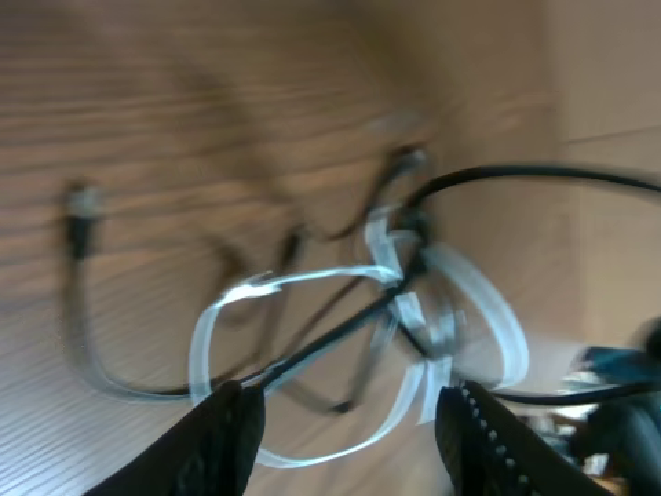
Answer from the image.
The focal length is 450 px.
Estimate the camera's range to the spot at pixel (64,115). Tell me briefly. It's roughly 22.8 cm from the lens.
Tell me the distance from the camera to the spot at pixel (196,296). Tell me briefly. The depth is 27.6 cm.
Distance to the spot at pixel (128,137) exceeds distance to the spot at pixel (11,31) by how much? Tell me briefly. by 3.7 cm
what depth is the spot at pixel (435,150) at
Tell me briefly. Looks like 47.6 cm.
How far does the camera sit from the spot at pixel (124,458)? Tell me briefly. 24.4 cm.
